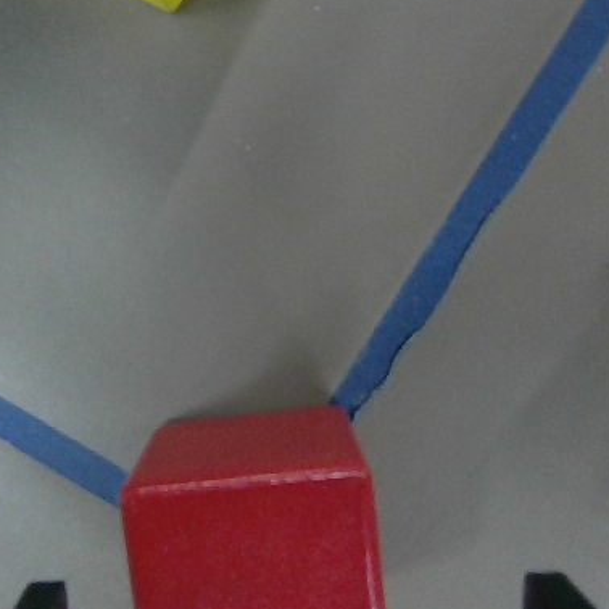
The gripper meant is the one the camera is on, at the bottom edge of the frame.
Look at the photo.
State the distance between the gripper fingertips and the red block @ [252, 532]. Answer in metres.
Distance is 0.03 metres.
